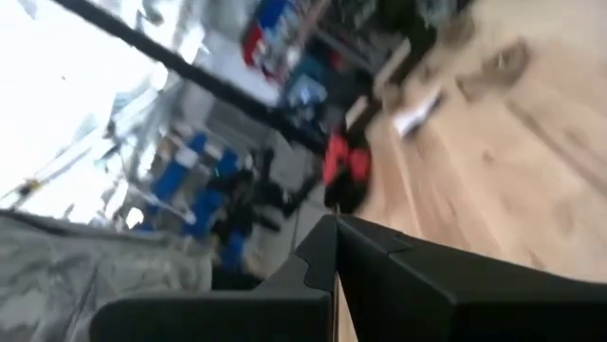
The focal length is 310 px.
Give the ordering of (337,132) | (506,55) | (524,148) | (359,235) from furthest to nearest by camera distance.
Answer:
1. (337,132)
2. (506,55)
3. (524,148)
4. (359,235)

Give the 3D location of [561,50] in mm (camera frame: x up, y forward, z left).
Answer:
(140, 350, -296)

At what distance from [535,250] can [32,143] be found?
4.060 meters

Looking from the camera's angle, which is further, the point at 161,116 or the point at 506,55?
the point at 161,116

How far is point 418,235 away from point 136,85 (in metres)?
3.628

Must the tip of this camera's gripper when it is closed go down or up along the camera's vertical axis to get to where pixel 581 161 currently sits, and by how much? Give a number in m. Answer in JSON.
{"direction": "up", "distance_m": 0.028}

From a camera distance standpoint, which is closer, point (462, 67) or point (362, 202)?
point (462, 67)

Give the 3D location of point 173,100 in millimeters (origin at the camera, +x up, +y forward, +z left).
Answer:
(777, 3280, 1416)

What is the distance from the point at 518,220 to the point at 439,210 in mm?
110

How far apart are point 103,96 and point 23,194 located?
3.923 feet

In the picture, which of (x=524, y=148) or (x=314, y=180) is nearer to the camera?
(x=524, y=148)

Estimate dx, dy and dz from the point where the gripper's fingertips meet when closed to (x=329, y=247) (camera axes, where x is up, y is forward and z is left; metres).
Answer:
(-0.001, -0.030, 0.004)

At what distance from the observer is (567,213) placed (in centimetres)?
26.2

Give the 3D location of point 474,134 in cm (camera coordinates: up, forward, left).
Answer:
(5.2, 41.3, -23.0)

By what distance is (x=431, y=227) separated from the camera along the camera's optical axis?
1.317 ft

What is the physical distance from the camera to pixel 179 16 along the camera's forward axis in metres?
3.476

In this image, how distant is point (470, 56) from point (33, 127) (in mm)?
3956

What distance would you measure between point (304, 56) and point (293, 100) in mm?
388

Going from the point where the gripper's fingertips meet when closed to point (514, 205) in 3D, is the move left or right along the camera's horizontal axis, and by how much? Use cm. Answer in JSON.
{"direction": "right", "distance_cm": 20.3}

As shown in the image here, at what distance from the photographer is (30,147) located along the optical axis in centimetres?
304.3

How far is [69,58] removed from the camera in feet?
10.308

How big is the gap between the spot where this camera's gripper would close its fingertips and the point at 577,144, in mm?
301

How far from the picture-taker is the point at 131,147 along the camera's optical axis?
10.456 feet

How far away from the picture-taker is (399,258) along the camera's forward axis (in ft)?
0.192

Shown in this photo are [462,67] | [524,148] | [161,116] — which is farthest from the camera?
[161,116]

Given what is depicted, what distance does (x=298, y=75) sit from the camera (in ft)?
8.735

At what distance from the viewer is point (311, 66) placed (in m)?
2.684
